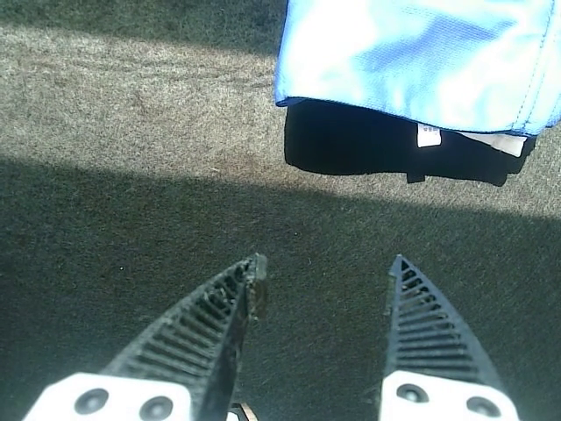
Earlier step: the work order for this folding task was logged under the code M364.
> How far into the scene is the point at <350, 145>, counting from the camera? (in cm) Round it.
27 centimetres
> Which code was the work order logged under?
The work order was logged under the code M364.
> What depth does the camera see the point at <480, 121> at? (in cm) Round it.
23 centimetres
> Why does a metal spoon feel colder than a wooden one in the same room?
Metal conducts heat away from your hand faster than wood does.
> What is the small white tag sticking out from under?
The folded edge of the fabric
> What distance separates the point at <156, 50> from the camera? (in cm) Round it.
26 centimetres
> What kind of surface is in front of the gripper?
It is a rough, carpet-like surface, partly in sunlight and partly in shadow.
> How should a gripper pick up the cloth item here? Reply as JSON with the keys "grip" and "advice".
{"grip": "gentle pinch", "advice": "Grasp a folded edge of the fabric, lift slowly and avoid pulling on the tag."}
